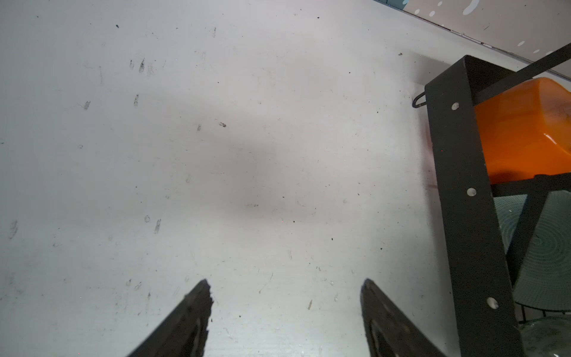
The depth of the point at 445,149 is 24 cm.
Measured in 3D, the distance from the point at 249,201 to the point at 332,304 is 13 cm.
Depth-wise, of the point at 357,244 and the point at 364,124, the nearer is the point at 357,244.
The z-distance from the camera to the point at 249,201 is 20 cm.
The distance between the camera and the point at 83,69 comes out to 19 cm.
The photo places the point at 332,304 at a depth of 20 cm.
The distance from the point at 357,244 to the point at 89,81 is 31 cm.
